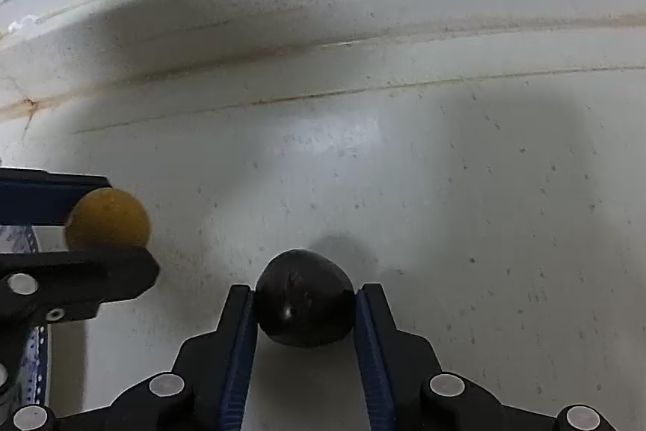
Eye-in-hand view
Comparing the dark round fruit at pixel (x=304, y=302) with the yellow-green fruit at pixel (x=109, y=215), the object at greater depth is the yellow-green fruit.
